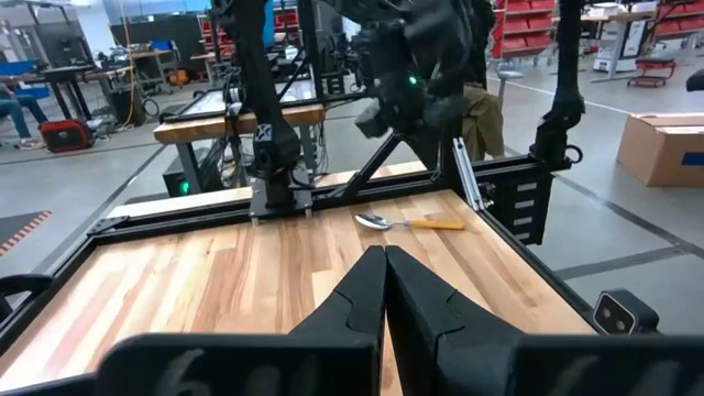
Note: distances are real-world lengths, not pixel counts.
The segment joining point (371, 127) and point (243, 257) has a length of 323mm.
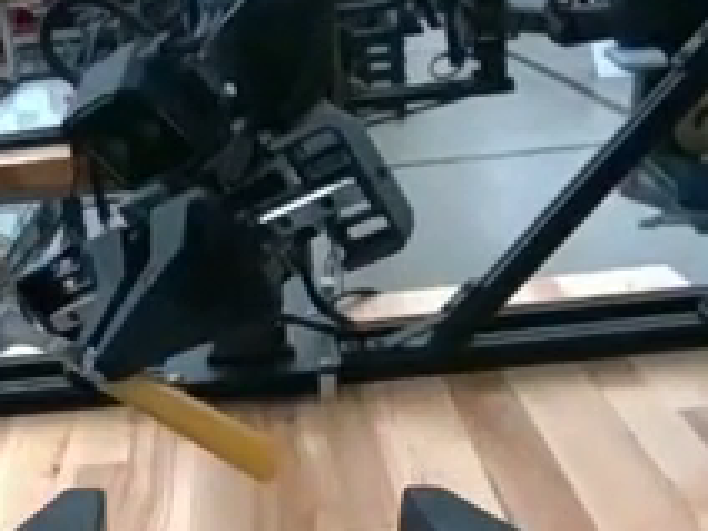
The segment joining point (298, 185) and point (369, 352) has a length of 393mm.
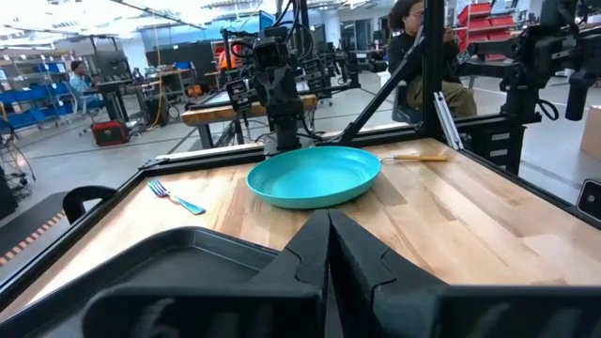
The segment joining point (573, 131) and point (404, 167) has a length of 3825mm.
